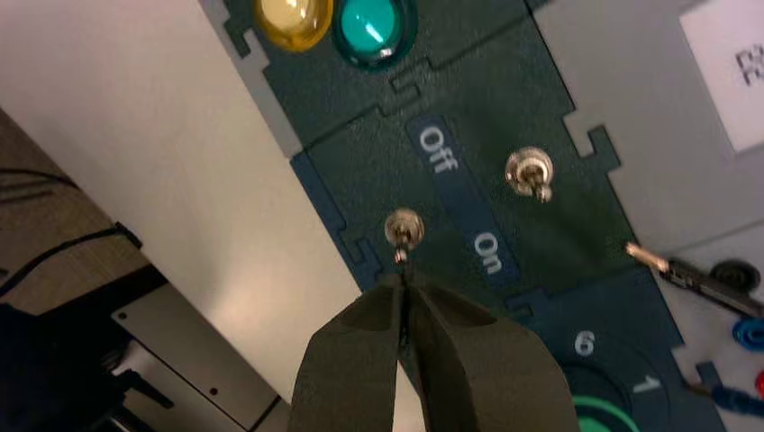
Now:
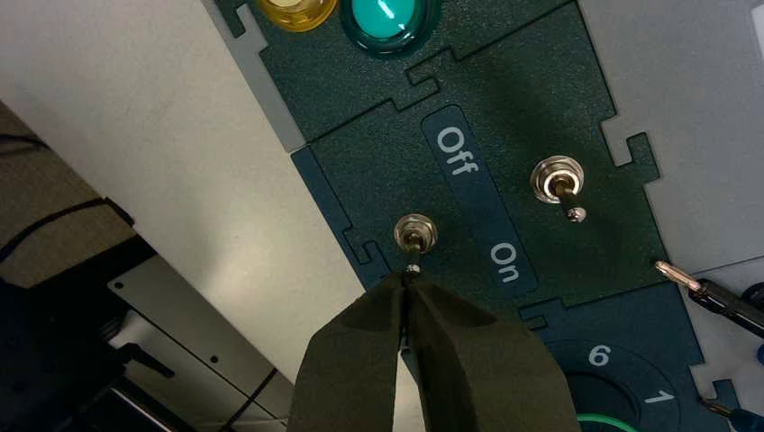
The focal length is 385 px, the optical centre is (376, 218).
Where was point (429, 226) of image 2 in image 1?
[416, 220]
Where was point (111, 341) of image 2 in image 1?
[111, 372]
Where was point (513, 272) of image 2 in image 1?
[497, 262]
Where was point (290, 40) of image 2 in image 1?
[290, 58]
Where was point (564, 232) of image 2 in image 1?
[540, 220]
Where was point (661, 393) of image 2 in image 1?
[648, 379]
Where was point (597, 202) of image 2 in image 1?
[567, 190]
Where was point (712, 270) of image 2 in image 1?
[678, 249]
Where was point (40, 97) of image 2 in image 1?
[64, 129]
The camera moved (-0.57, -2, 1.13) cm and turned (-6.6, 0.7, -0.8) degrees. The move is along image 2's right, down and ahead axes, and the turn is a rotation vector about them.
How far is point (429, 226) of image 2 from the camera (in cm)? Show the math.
Same point in image 1: (416, 220)
Lens distortion: small
Without the rotation = (416, 220) rotated by (6.6, -0.7, 0.8) degrees = (412, 176)
Shift in y = 176 - 226 = -50 px
Pixels from centre = 176 - 218 = -42 px
Depth = (focal length * move down - pixels from centre * move ahead) / shift = (385 * (-2) - (-42) * 1.13) / (-50) = (-770 - (-47.46)) / (-50) = -722.54 / (-50) = 14.5 cm
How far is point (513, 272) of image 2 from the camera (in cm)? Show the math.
Same point in image 1: (497, 262)
Lens distortion: small
Without the rotation = (497, 262) rotated by (6.6, -0.7, 0.8) degrees = (491, 219)
Shift in y = 219 - 272 = -53 px
Pixels from centre = 219 - 218 = 1 px
Depth = (focal length * move down - pixels from centre * move ahead) / shift = (385 * (-2) - 1 * 1.13) / (-53) = (-770 - 1.13) / (-53) = -771.13 / (-53) = 14.5 cm
